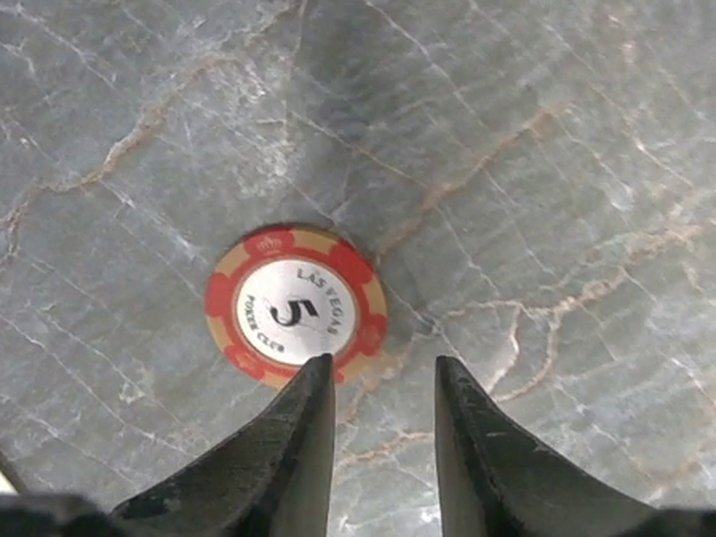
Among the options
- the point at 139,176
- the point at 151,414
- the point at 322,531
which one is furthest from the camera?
the point at 151,414

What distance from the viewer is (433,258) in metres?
0.148

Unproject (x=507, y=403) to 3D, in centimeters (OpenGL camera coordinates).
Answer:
(3.6, -3.2, -16.2)

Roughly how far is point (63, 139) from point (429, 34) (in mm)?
76

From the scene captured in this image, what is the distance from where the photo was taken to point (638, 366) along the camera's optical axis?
0.155 metres

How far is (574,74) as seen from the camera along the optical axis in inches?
5.14

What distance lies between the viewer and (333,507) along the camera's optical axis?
17.8 centimetres

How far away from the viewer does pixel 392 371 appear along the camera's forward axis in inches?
6.31

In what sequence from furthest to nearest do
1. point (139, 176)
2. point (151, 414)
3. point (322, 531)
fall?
point (151, 414) > point (139, 176) > point (322, 531)

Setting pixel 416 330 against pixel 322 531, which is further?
pixel 416 330

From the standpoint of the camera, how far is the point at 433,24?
12.9cm

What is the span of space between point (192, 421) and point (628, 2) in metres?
0.132

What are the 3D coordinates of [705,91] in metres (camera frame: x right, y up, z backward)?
(0.067, 0.034, -0.130)

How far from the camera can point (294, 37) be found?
0.132 meters

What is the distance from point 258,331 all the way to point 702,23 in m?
0.109

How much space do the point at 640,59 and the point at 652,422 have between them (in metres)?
0.085

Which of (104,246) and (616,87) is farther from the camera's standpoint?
(104,246)

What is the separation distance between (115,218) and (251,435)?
0.070 metres

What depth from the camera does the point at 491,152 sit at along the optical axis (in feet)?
0.452

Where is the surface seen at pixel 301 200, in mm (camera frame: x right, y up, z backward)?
(-12, 14, -145)

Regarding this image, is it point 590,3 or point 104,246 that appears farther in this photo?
point 104,246

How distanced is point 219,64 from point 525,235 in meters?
0.070

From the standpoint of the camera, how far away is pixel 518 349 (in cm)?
15.6
